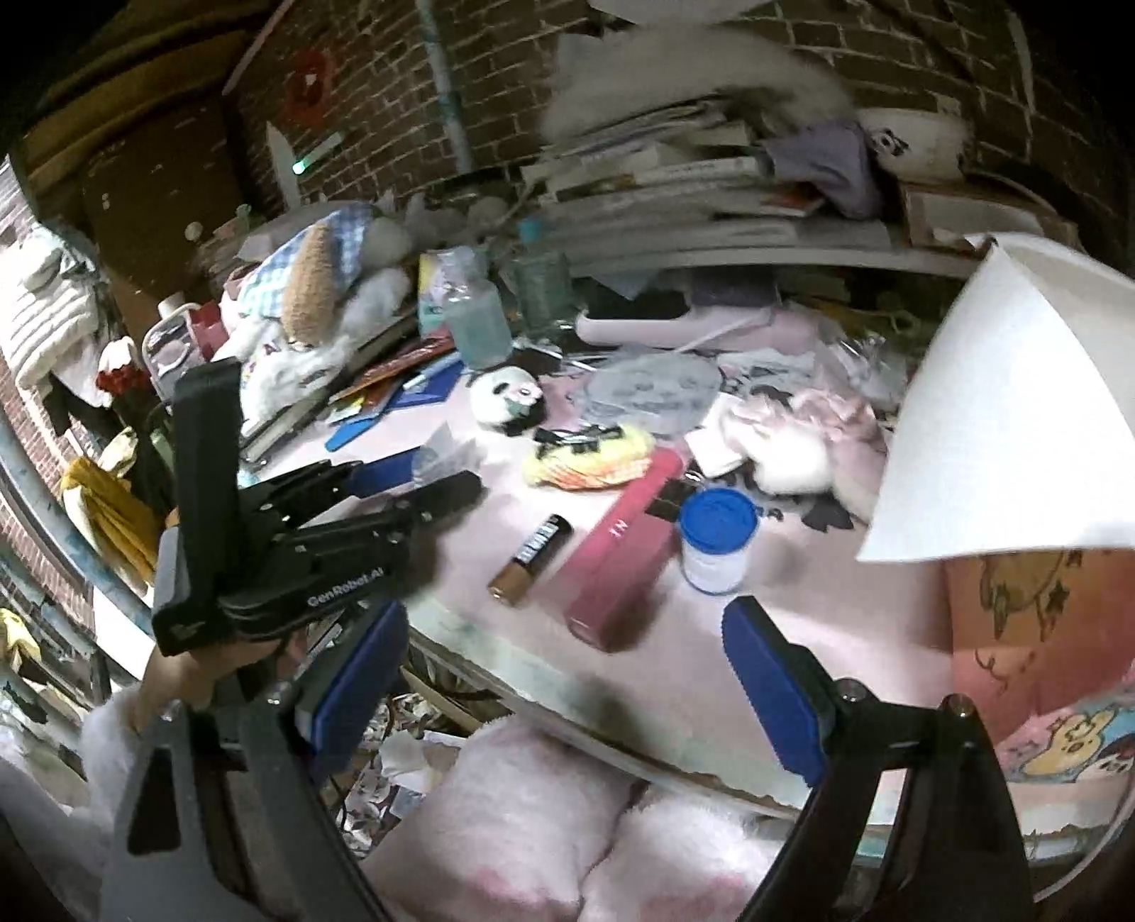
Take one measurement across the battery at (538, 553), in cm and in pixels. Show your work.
Physical size ≈ 4.9 cm
Edges: (497, 601), (567, 521)
Apparent size = sqrt((567 - 497)^2 + (601 - 521)^2) = 106 px
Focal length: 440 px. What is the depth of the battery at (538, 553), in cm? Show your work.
Distance = focal length * physical size / apparent size = 440 * 4.9 / 106 = 20.3 cm
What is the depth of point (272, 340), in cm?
31.5
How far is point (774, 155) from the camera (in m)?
0.250
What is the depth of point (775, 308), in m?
0.281
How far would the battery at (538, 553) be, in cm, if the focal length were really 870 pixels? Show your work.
Distance = focal length * physical size / apparent size = 870 * 4.9 / 106 = 40.2 cm
